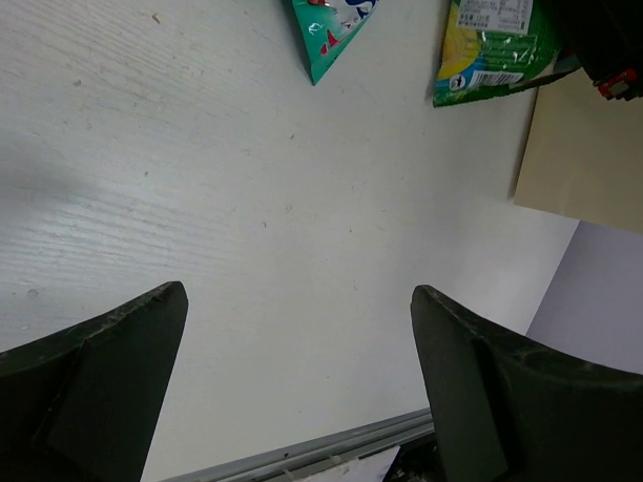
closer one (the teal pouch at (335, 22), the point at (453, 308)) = point at (453, 308)
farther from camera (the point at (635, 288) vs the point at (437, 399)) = point at (635, 288)
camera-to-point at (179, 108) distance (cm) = 19.5
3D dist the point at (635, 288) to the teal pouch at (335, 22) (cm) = 75.1
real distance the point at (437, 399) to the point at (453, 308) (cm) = 2.7
